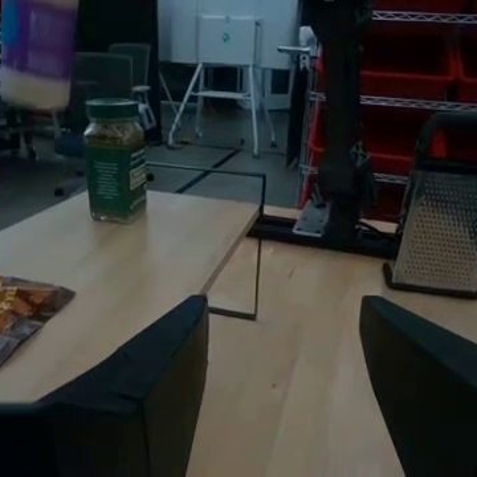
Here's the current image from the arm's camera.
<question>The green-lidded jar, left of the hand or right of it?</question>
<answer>left</answer>
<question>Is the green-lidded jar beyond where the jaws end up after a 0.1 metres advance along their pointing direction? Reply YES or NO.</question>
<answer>YES</answer>
